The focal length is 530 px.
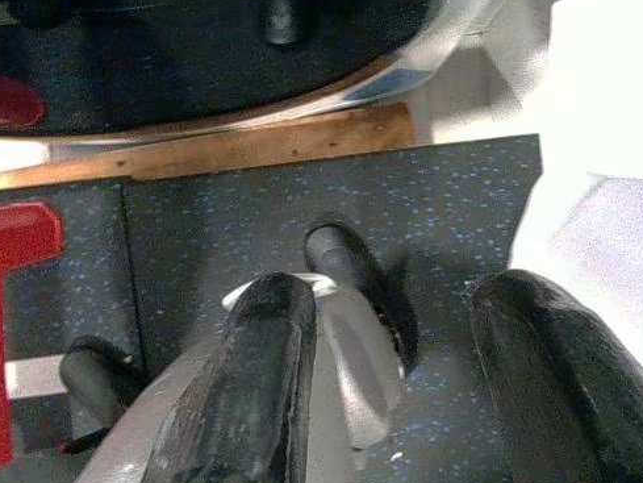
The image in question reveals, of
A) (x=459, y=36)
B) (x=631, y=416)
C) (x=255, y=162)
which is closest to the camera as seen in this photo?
(x=631, y=416)

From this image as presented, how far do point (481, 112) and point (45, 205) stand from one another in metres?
0.574

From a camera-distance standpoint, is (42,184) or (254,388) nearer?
(254,388)

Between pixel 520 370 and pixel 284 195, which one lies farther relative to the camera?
pixel 284 195

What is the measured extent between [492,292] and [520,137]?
0.564m

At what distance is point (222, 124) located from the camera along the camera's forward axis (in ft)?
1.931

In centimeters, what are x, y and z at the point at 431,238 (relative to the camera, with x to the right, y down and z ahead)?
(12.7, -0.3, 61.3)

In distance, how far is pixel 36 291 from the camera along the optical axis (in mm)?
633

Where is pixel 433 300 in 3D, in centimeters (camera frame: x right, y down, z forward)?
(13.0, 6.9, 61.6)

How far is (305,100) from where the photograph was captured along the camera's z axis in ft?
1.826

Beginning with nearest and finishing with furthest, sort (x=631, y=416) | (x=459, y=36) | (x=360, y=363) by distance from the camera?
1. (x=631, y=416)
2. (x=360, y=363)
3. (x=459, y=36)

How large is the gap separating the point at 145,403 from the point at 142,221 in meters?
0.488

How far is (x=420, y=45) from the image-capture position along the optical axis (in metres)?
0.425

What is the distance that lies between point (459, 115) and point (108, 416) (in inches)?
23.19

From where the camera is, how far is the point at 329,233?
606mm

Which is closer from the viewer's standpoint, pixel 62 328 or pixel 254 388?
pixel 254 388

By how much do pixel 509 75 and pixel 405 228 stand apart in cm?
25.9

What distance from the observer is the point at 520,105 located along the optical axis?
2.243ft

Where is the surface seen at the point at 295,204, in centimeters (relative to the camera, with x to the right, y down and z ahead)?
(-3.0, -4.2, 61.7)

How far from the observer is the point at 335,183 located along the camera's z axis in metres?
0.613

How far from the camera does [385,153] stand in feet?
1.997

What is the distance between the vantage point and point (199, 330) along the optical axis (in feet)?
2.070
